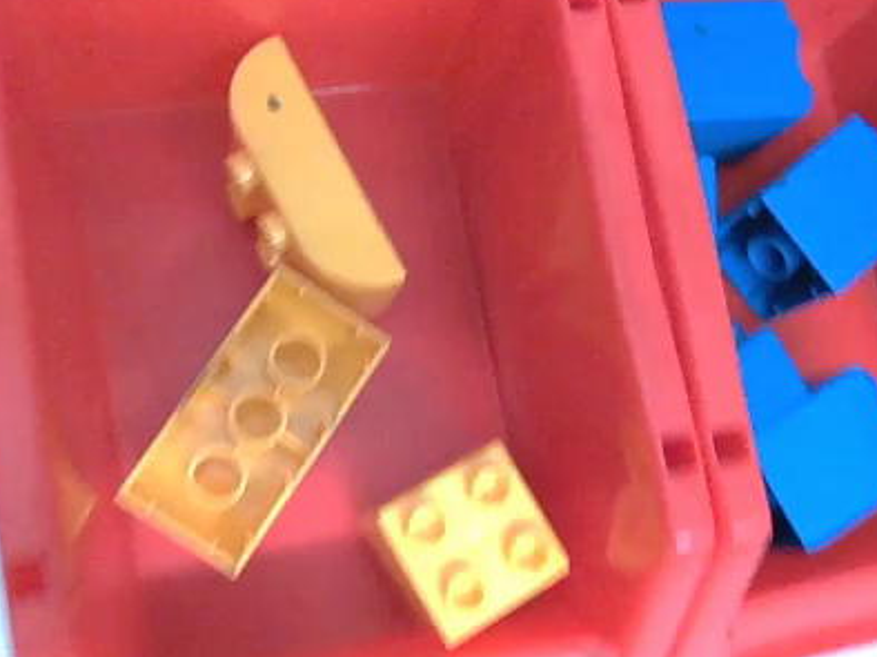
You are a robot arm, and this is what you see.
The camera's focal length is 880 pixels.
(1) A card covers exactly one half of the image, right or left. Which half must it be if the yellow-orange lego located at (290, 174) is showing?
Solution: right
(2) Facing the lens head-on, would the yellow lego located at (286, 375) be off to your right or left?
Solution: right
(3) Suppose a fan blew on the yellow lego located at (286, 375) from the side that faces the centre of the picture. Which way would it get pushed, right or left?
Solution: left
